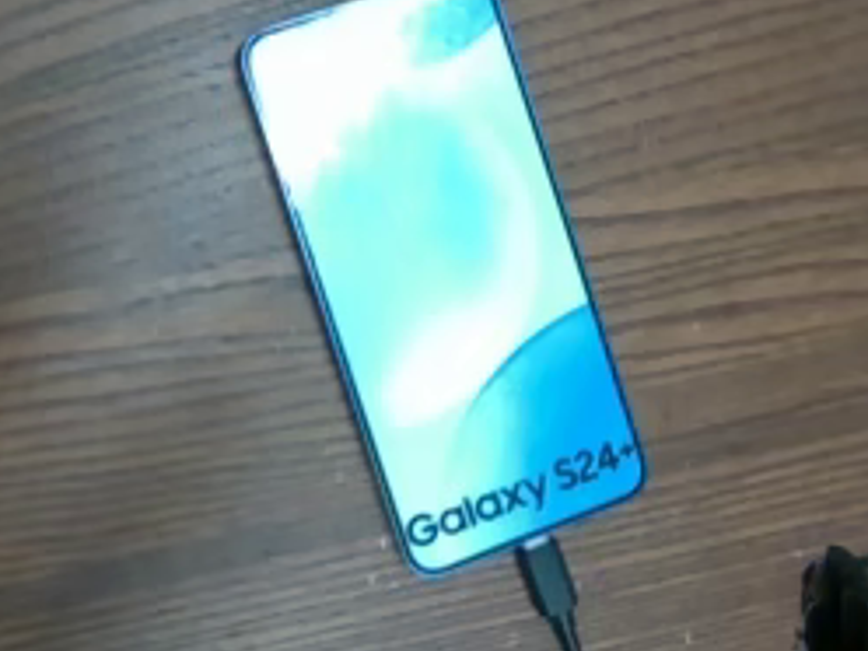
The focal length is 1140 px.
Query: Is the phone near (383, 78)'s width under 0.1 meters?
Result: yep
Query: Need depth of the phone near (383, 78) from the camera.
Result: Approximately 31.6 centimeters.
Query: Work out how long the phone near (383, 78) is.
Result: I make the phone near (383, 78) about 15.7 centimeters.
